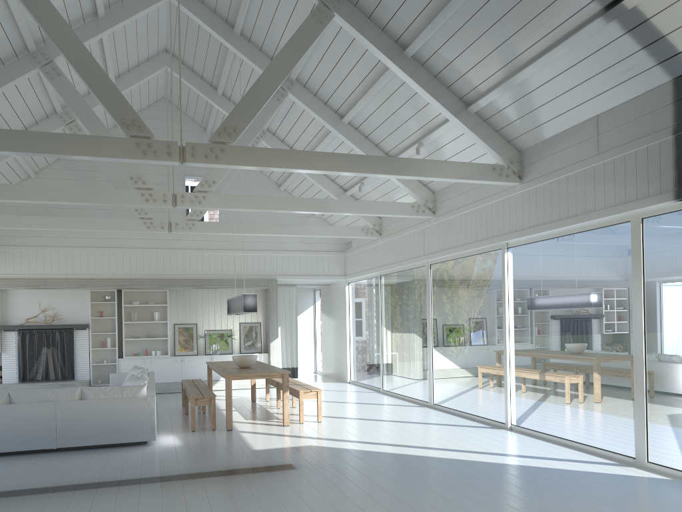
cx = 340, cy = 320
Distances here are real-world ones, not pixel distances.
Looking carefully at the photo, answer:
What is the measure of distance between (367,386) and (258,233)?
161 inches

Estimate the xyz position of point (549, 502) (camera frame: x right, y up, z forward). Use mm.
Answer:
(1622, -1411, 4562)

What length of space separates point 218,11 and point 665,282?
684 cm

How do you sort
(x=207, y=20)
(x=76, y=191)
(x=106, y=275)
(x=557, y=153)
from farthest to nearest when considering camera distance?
(x=106, y=275) > (x=207, y=20) > (x=76, y=191) > (x=557, y=153)

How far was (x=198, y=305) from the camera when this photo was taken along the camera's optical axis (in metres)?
13.1

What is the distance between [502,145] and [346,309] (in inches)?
282

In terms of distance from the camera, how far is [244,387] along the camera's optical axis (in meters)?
12.9

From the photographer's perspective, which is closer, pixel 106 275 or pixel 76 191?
pixel 76 191

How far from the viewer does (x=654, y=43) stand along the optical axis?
4.88 meters

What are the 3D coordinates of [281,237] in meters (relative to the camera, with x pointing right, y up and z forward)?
(-1.35, 1.88, 13.31)

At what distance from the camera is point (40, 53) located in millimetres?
7659

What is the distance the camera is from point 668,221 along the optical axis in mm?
5238

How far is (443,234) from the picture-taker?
9109 mm

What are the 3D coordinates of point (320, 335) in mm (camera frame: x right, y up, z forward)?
(-594, -443, 17156)

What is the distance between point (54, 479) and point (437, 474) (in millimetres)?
3624

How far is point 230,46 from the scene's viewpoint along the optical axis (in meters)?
8.45

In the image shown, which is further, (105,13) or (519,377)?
(105,13)

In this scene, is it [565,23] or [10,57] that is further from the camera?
[10,57]

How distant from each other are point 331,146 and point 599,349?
5.87 m

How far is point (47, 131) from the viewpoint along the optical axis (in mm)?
9777

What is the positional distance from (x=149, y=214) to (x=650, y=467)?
850 cm

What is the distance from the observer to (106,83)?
5740 mm

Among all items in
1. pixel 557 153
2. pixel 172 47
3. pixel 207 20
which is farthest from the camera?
pixel 172 47
